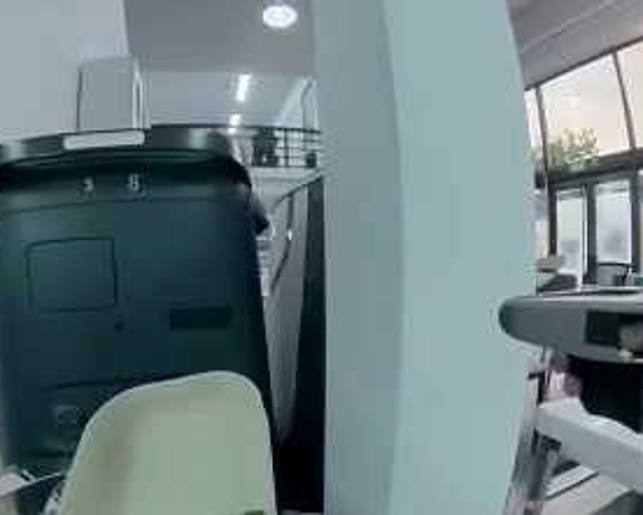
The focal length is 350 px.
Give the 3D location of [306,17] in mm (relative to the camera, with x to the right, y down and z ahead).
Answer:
(-127, -3460, 4799)

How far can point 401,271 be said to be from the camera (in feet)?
1.22

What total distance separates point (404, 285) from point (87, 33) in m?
2.13

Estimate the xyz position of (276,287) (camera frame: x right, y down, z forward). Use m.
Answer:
(-0.131, 0.086, 1.018)

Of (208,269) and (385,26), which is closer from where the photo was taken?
(385,26)

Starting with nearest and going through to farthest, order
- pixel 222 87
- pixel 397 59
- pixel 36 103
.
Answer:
pixel 397 59, pixel 36 103, pixel 222 87

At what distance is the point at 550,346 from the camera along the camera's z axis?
19.0cm

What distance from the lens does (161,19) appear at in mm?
4212

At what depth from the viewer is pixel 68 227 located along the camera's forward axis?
52.3 centimetres

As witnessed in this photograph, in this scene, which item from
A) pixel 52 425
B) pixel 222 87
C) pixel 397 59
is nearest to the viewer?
pixel 397 59

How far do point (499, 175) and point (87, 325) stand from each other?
660mm

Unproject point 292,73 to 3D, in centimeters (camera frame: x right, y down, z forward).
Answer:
(-40.5, -300.0, 560.7)

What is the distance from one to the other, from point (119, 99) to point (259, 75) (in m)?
4.52

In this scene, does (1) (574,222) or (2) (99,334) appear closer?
(2) (99,334)

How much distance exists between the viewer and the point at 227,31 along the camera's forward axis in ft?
15.38

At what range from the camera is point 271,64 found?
17.726ft

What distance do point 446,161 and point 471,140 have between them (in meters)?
0.05

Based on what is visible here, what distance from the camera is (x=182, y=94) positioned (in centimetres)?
511.3

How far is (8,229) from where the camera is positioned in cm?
48.9

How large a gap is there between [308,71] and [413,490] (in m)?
6.21

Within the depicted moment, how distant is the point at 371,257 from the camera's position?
1.430ft

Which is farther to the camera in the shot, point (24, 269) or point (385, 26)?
point (24, 269)

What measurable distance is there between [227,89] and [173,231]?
5539mm
